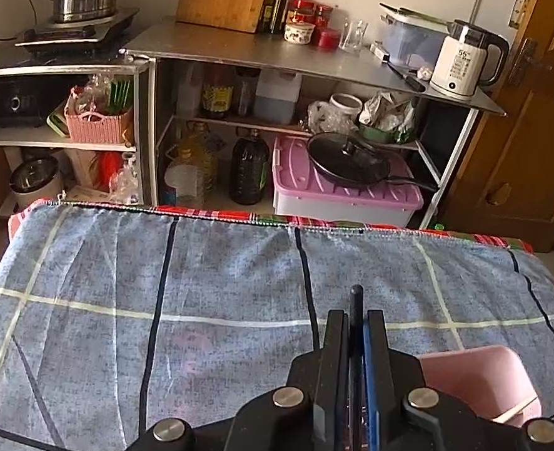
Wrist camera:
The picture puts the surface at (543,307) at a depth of 0.4 m.
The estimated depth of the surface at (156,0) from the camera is 1.2 m.
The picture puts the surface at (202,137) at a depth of 1.5 m.
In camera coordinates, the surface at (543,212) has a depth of 1.5 m.
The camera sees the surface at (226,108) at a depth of 1.4 m.
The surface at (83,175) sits 1.4 m from the camera.
